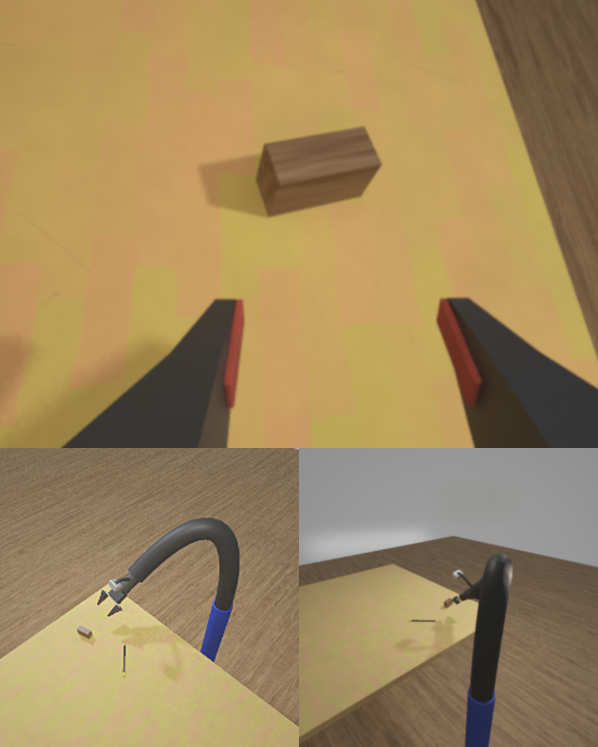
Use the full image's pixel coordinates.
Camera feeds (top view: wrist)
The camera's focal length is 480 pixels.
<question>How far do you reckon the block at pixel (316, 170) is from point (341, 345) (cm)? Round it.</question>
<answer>Around 9 centimeters, point to point.</answer>
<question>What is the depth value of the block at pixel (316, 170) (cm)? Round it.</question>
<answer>It's roughly 24 centimeters from the lens.</answer>
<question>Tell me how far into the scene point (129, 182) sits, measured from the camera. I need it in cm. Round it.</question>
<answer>About 25 centimeters.</answer>
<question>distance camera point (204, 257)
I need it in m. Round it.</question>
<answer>Its depth is about 0.24 meters.</answer>
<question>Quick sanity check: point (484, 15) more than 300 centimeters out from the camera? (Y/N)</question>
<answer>N</answer>
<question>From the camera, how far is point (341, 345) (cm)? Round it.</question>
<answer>Looks like 24 centimeters.</answer>
